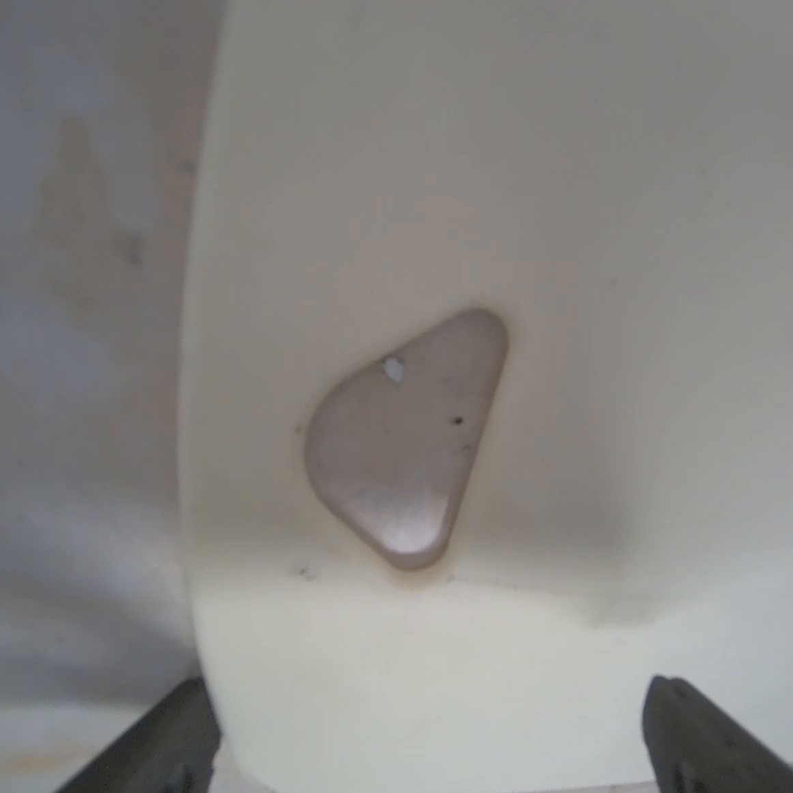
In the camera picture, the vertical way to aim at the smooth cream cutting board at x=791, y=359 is up.
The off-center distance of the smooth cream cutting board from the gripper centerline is 6.5cm to the right.
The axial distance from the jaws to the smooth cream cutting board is 1.2cm.
